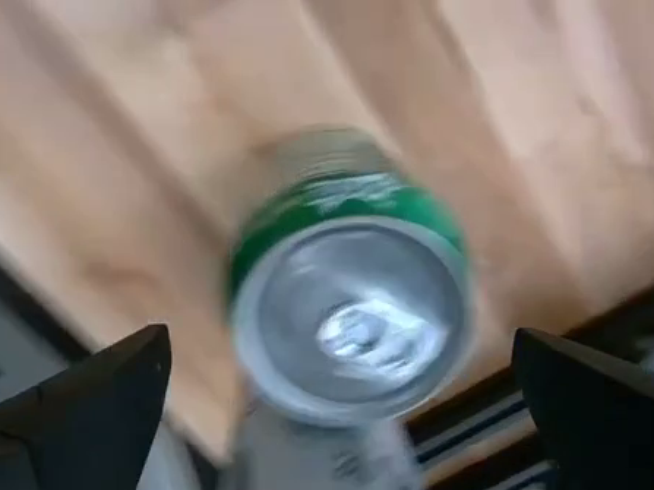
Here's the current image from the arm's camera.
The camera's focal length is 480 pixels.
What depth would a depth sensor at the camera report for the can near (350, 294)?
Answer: 104 mm
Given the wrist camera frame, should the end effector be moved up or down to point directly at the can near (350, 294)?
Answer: up
